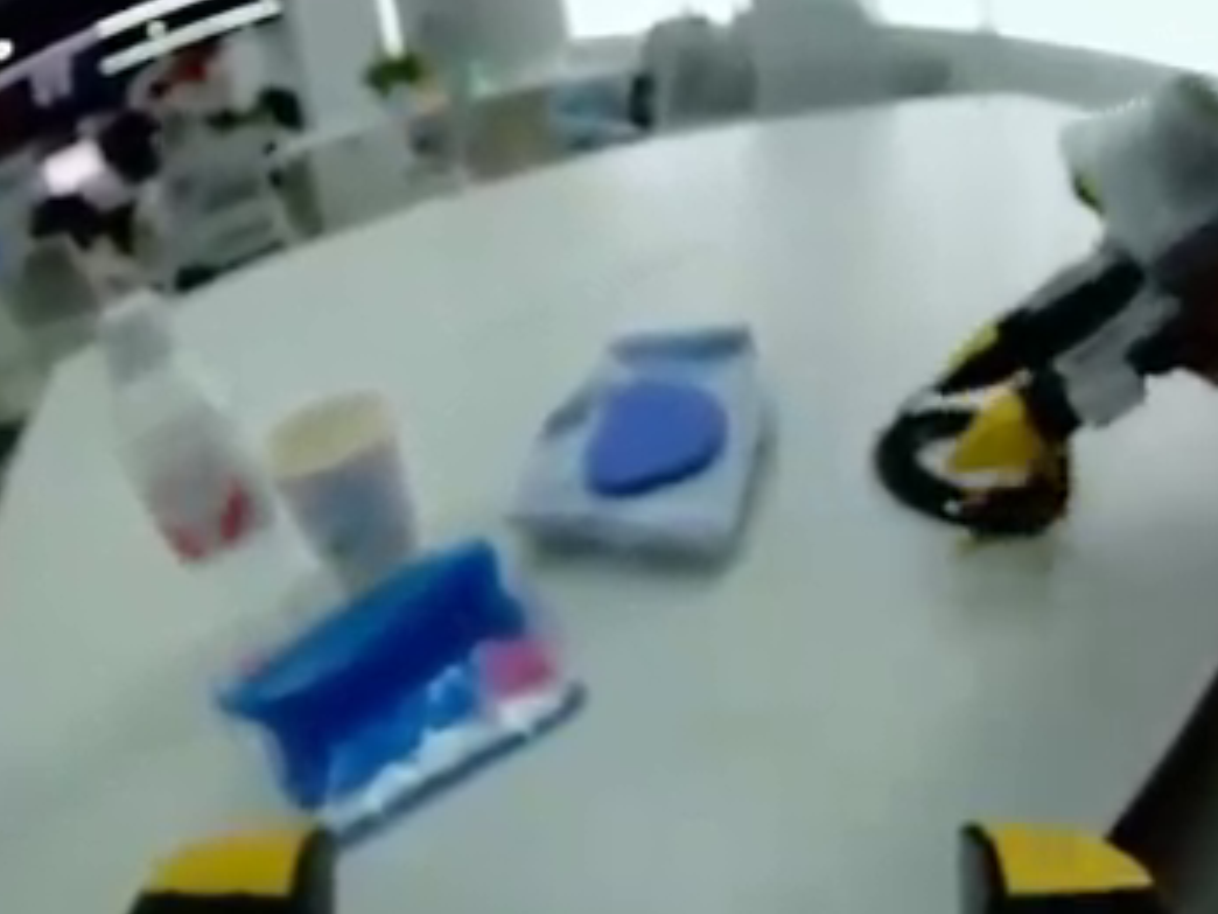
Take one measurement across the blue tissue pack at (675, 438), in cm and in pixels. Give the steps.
Physical size ≈ 12.7 cm
Edge pixels: (546, 425), (762, 448)
Size in pixels = √((762 − 546)² + (448 − 425)²) = 217 px
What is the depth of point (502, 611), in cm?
29.4
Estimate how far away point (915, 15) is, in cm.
219.4
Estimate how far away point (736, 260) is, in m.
0.653
